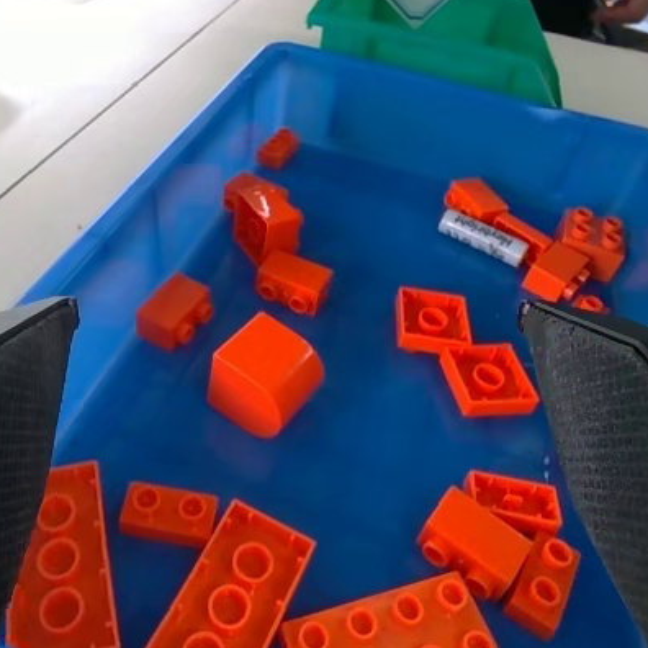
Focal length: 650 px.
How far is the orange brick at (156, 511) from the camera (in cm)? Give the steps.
Physical size ≈ 3.0 cm
Edge pixels: (123, 506), (214, 522)
Size in the image = √((214 - 123)² + (522 - 506)²) = 92 px
Depth = focal length × physical size / size in the image = 650 × 3.0 / 92 = 21.2 cm
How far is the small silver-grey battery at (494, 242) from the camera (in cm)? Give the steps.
Physical size ≈ 4.5 cm
Edge pixels: (442, 217), (524, 257)
Size in the image = √((524 - 442)² + (257 - 217)²) = 91 px
Depth = focal length × physical size / size in the image = 650 × 4.5 / 91 = 32.1 cm
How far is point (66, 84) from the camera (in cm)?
45.3
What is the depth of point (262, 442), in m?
0.241
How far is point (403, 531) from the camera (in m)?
0.219
